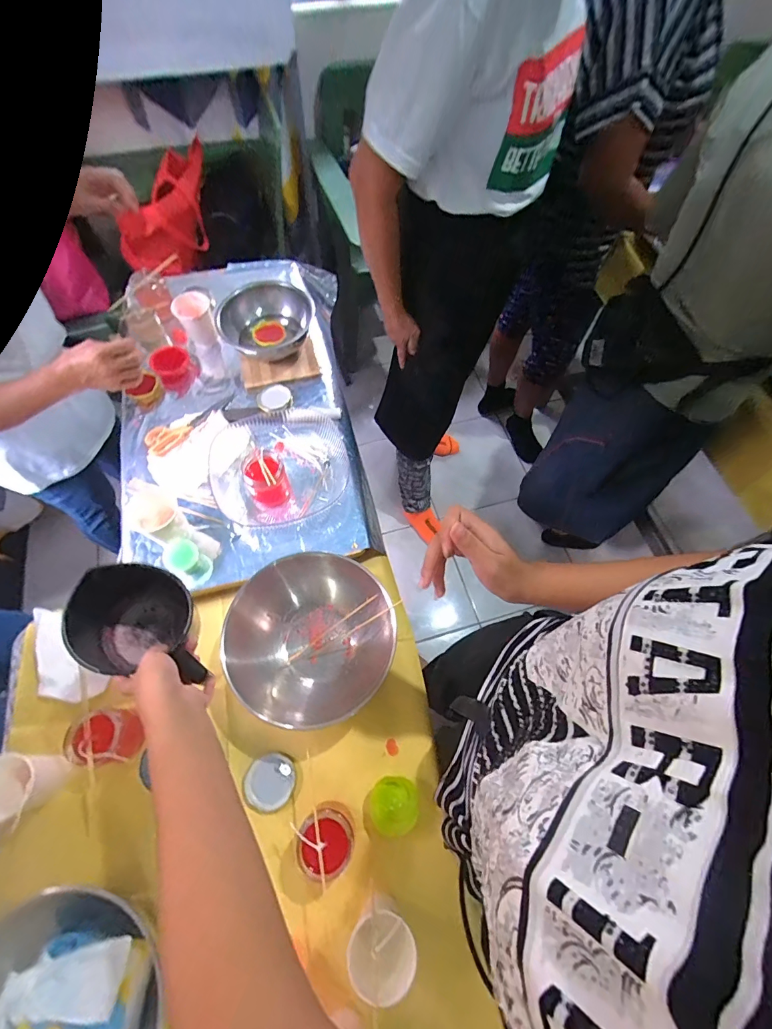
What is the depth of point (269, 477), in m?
0.664
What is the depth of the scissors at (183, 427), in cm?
79.6
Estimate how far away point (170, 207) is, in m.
1.217
